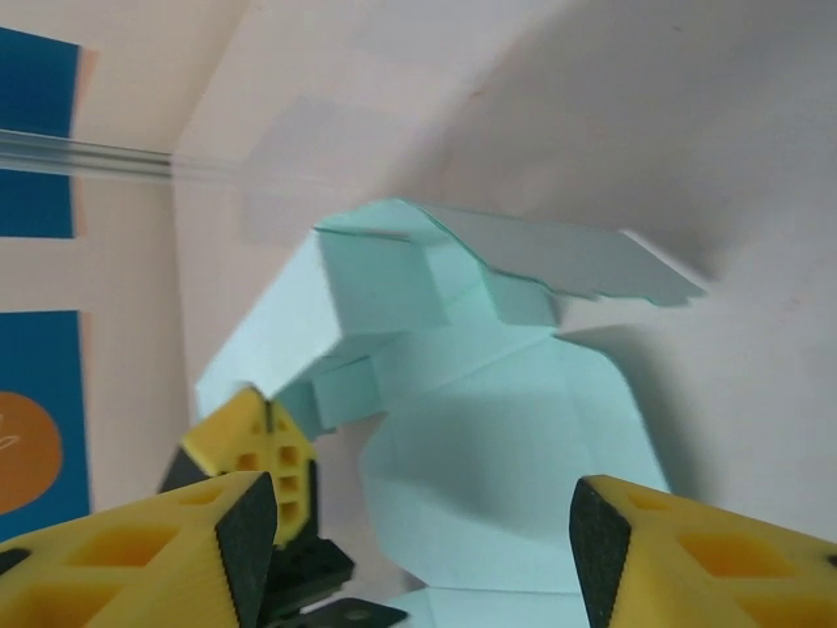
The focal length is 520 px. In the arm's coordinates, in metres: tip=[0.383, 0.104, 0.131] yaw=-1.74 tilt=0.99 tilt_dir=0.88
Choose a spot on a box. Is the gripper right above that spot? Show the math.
Box: at (484, 432)
Spot straight below the gripper: (715, 411)
Error right in the image ≈ -0.107 m
Error up in the image ≈ -0.029 m
Image right, in the arm's axes = (cos(yaw), sin(yaw)) = (cos(-1.74), sin(-1.74)) = (-0.168, -0.986)
Image up, in the arm's axes = (-sin(yaw), cos(yaw)) = (0.986, -0.168)
Move = error right * image right + error up * image up = -0.107 * (-0.168, -0.986) + (-0.029) * (0.986, -0.168) = (-0.011, 0.110) m
New position = tip + move = (0.383, 0.104) + (-0.011, 0.110) = (0.372, 0.214) m
Length of the move = sqrt((-0.011)^2 + 0.110^2) = 0.111 m
Lined up (within 0.02 m)? 0.111 >= 0.02, so no
